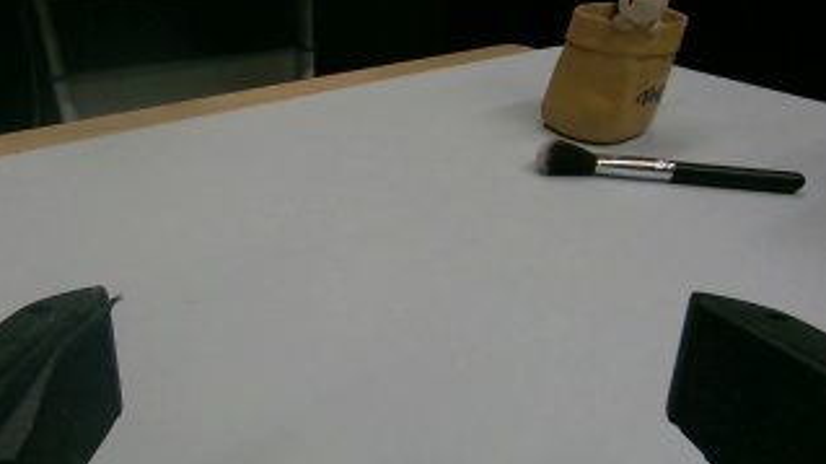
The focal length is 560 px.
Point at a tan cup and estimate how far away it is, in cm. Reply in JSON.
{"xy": [604, 92], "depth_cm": 36.4}
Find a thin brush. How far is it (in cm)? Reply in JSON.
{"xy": [568, 159], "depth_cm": 33.7}
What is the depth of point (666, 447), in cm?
18.2
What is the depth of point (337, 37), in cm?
183.9
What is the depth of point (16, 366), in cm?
6.7
